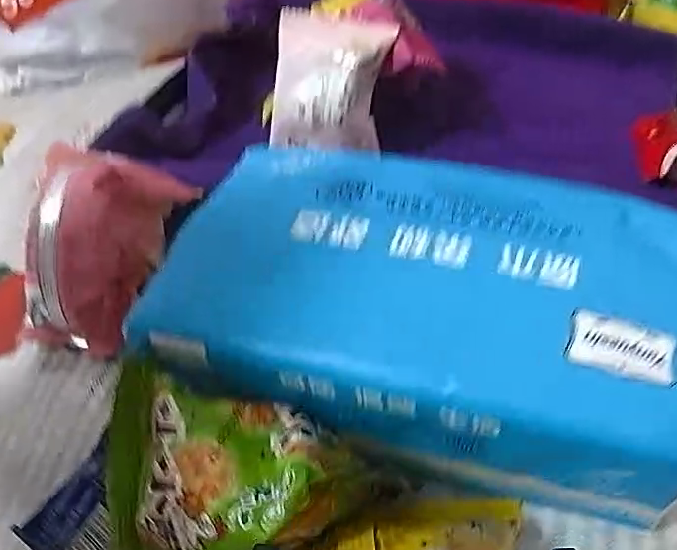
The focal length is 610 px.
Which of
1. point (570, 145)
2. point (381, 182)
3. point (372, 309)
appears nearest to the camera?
point (372, 309)

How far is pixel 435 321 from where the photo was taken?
14.4 centimetres

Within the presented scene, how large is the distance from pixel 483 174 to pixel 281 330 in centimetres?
7.7

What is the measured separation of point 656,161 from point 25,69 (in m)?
0.453

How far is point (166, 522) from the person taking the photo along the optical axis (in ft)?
0.446

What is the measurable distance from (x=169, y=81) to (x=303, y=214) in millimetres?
188

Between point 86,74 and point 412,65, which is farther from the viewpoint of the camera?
point 86,74

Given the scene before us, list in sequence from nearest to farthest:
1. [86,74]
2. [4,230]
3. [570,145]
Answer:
[570,145] → [4,230] → [86,74]

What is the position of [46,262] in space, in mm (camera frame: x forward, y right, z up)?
(209, -108, 9)

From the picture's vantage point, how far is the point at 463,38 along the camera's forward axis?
35.7cm

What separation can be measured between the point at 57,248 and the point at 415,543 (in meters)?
0.162

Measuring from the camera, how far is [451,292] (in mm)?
148

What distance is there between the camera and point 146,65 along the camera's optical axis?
0.421 m

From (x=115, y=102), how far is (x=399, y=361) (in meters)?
0.330

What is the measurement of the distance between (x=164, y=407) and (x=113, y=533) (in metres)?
0.038

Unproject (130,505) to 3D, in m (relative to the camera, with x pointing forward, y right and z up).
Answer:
(0.147, -0.057, -0.058)

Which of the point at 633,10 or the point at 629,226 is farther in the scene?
the point at 633,10

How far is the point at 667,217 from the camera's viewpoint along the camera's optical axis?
6.33 inches

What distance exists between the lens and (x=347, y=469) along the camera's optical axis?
13.9 centimetres

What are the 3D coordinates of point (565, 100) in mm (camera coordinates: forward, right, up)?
(311, 119, 100)

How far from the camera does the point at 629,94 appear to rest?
308 millimetres

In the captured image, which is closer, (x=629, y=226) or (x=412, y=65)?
(x=629, y=226)

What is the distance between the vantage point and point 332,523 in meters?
0.131
